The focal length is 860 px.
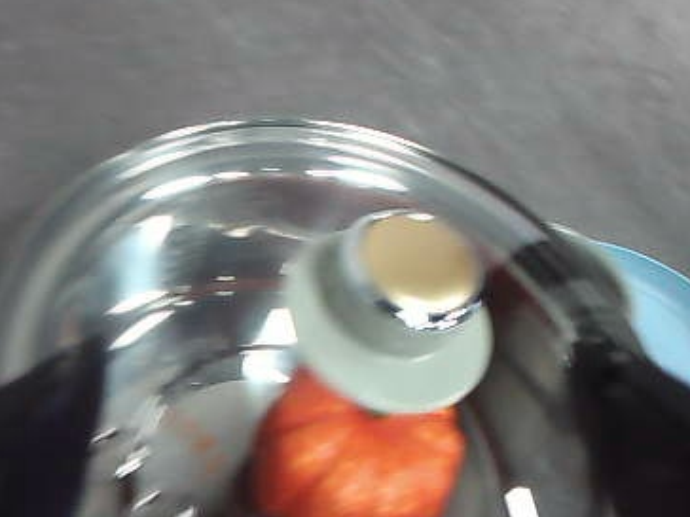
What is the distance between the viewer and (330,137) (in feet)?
1.223

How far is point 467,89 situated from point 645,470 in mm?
587

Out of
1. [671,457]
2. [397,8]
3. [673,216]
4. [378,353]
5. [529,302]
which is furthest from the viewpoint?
[397,8]

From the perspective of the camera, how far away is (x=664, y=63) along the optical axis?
2.577 feet

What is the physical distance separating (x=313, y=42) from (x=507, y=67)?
170mm

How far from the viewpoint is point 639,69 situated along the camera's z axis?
30.23 inches

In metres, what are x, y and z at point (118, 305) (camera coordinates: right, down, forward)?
(-0.088, 0.018, 0.336)

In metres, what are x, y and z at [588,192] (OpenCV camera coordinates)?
(0.179, -0.049, 0.631)

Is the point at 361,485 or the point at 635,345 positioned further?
the point at 635,345

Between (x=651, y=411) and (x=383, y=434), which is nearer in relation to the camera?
(x=651, y=411)

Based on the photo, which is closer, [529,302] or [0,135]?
[529,302]

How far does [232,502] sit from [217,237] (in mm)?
117

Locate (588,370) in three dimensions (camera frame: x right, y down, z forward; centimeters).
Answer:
(3.5, 1.6, 12.6)

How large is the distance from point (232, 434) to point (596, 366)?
0.306 m

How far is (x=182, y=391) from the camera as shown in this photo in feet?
1.330

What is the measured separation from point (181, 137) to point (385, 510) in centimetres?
16.3

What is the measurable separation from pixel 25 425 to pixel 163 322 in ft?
0.883

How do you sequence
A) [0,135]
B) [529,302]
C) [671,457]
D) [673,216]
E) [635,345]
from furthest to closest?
[673,216]
[0,135]
[529,302]
[635,345]
[671,457]

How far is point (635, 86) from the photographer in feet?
2.447

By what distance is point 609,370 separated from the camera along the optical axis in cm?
11.7

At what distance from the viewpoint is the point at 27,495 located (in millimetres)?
105

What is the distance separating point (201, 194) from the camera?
1.149 feet

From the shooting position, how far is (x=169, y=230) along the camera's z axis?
345 millimetres
